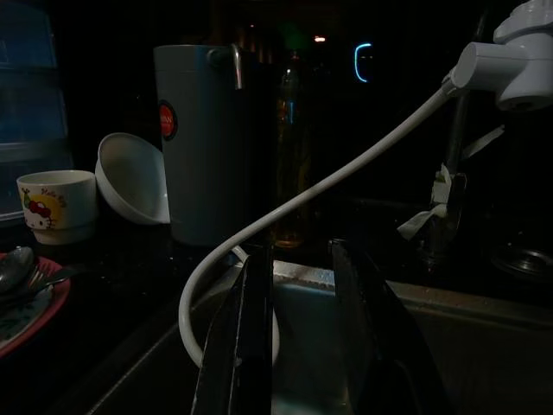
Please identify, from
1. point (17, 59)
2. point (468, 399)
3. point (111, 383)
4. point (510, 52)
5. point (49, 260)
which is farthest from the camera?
point (17, 59)

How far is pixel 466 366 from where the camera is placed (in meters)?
0.379

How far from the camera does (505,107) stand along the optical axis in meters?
0.235

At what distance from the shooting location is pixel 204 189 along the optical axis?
0.422m

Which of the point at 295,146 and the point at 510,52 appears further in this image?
the point at 295,146

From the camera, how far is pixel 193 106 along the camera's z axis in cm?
38.8

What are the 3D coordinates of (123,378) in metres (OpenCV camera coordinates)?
(-0.131, 0.142, 0.280)

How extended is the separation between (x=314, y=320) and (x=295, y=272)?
62mm

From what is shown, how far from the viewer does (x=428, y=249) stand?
1.436ft

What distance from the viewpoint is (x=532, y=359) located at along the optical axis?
358 millimetres

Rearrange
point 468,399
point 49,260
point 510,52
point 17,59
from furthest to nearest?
point 17,59, point 468,399, point 49,260, point 510,52

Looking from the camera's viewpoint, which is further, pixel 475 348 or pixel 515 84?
pixel 475 348

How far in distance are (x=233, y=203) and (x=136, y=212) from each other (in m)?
0.140

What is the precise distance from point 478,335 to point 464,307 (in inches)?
1.18

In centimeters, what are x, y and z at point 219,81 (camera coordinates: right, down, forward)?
(-7.0, -13.7, 37.9)

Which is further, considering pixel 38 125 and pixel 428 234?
pixel 38 125

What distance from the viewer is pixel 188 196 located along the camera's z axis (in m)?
0.428

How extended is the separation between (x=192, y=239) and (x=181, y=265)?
4.8cm

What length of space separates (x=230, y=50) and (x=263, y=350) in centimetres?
27.5

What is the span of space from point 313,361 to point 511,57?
384mm

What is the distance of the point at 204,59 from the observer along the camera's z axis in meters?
0.368

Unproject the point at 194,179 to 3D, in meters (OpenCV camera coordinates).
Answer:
(-0.106, -0.032, 0.418)

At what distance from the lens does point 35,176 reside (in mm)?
445
